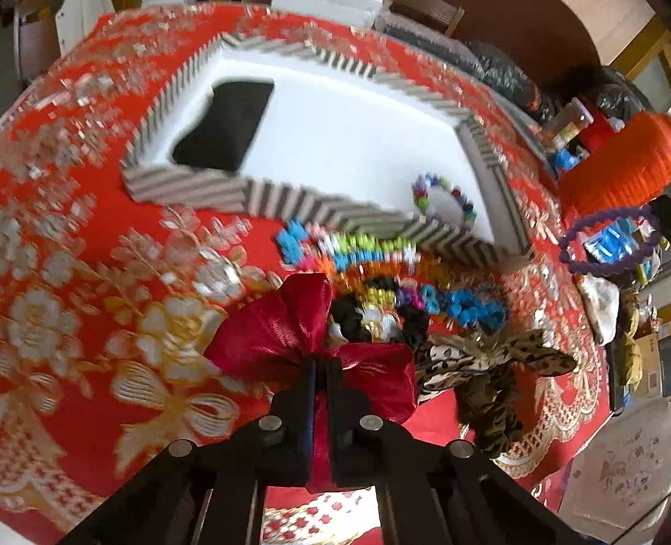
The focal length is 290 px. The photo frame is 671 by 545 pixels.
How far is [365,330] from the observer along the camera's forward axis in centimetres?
15.9

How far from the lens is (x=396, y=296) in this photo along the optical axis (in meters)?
0.177

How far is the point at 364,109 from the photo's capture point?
0.277m

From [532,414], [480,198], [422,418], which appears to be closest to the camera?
[422,418]

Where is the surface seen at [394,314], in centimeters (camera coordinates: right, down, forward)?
(3.9, 2.7, 18.6)

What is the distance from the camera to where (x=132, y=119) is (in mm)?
181

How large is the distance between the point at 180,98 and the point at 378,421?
0.260 meters

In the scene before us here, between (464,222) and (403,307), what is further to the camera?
(464,222)

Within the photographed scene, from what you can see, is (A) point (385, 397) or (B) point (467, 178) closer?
(A) point (385, 397)

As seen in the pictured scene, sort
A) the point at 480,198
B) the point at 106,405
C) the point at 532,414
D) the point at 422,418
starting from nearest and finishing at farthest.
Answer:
the point at 106,405 < the point at 422,418 < the point at 532,414 < the point at 480,198

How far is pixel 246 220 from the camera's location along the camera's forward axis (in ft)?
0.582

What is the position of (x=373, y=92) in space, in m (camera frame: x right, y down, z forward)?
(0.048, -0.220, 0.301)

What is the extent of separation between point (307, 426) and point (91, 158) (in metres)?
0.242

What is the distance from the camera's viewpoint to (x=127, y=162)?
0.127 m

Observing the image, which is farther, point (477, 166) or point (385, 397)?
point (477, 166)

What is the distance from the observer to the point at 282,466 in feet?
0.210

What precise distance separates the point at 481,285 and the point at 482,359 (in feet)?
0.258

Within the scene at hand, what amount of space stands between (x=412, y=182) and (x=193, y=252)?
191mm

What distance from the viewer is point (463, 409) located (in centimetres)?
17.4

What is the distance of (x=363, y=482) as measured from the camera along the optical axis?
59mm

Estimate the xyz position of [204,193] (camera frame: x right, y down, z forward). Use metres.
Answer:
(-0.076, -0.047, 0.153)

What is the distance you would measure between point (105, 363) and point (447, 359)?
0.201 meters

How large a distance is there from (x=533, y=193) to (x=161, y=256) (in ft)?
1.611
